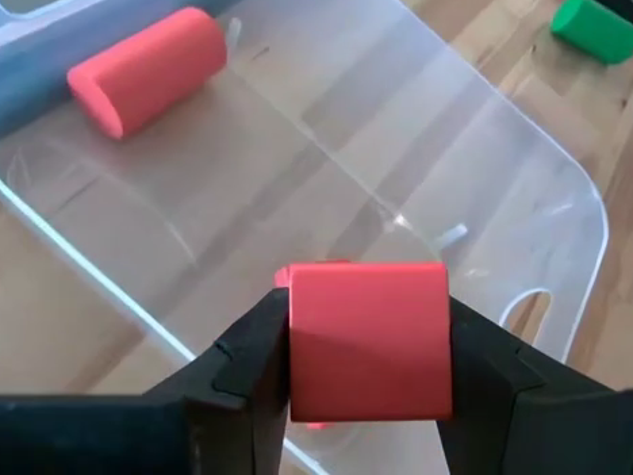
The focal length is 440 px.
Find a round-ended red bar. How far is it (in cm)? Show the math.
Position in the image: (148, 69)
Endpoints: (85, 109), (223, 34)
Size in the image = √((223 − 85)² + (109 − 34)²) = 157 px
True size ≈ 6.6 cm
Depth = focal length × true size ÷ size in the image = 440 × 6.6 ÷ 157 = 18.5 cm
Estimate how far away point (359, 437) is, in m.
0.177
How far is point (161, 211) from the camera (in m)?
0.182
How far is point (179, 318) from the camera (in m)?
0.169
